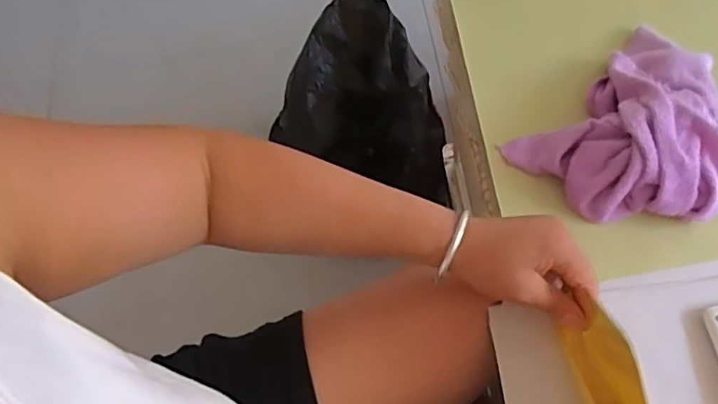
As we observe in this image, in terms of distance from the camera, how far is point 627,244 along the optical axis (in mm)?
473

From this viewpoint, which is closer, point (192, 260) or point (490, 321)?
point (490, 321)

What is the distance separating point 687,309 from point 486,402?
361 millimetres

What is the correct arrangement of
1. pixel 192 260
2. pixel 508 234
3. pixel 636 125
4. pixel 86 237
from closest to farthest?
pixel 86 237
pixel 508 234
pixel 636 125
pixel 192 260

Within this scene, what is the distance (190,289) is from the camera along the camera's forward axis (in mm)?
958

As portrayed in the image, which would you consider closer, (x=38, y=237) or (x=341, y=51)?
(x=38, y=237)

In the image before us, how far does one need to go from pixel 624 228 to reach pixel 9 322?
451mm

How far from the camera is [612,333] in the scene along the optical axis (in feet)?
1.278

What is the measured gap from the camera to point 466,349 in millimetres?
467

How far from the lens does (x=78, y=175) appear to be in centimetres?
32.2

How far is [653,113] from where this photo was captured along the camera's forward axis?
1.481 ft

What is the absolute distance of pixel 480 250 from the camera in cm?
40.3

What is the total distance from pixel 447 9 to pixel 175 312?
0.643 metres

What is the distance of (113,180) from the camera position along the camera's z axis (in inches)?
13.52

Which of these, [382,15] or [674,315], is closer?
[674,315]

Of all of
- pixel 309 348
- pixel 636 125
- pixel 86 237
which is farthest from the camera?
pixel 309 348

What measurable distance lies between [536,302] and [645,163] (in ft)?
0.543

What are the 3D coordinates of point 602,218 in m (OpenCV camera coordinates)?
(0.219, 0.015, 0.476)

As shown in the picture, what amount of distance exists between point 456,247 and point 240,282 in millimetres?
632

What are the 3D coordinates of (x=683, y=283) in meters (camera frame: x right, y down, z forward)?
(0.282, 0.070, 0.448)

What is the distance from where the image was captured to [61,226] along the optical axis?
0.968 feet

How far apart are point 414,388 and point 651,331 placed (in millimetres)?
207

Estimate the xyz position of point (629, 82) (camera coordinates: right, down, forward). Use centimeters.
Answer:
(25.9, -11.3, 50.8)
